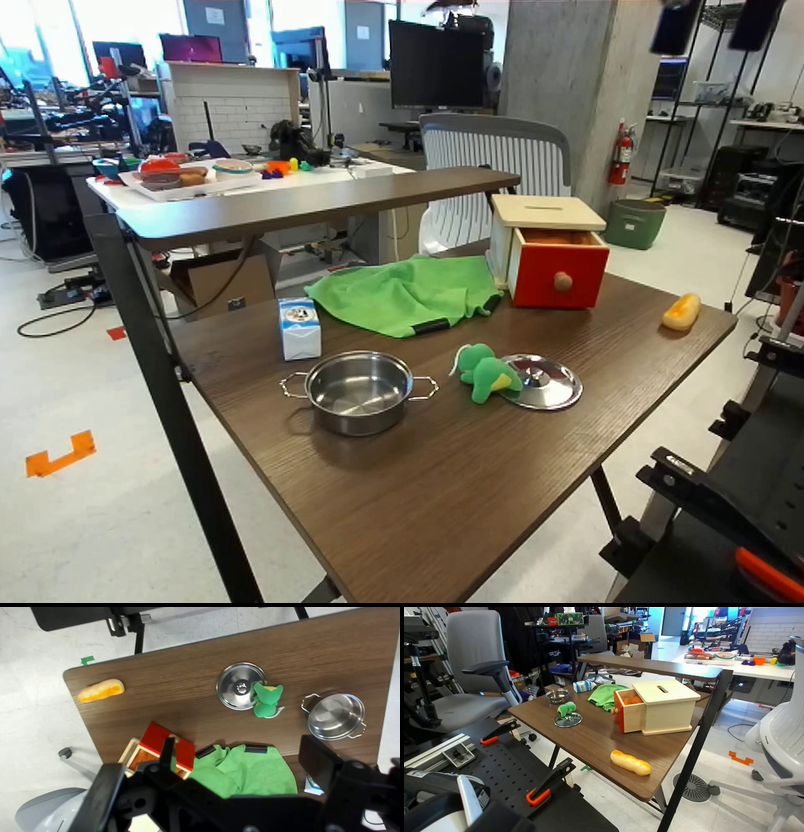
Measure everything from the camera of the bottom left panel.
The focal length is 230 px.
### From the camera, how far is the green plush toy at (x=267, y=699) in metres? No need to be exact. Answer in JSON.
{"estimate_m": 0.44}

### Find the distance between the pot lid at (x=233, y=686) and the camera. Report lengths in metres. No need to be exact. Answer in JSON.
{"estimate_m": 0.46}

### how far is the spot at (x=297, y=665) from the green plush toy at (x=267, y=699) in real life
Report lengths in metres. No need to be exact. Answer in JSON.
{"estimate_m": 0.09}

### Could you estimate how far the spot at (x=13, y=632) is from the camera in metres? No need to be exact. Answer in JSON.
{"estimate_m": 1.16}

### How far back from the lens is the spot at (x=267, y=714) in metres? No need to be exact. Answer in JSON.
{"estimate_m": 0.45}

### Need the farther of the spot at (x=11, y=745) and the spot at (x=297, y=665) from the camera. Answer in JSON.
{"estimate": "spot at (x=11, y=745)"}

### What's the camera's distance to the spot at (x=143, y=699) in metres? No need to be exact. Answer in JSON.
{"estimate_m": 0.50}

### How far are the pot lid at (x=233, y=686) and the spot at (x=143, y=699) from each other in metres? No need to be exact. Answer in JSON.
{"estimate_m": 0.19}

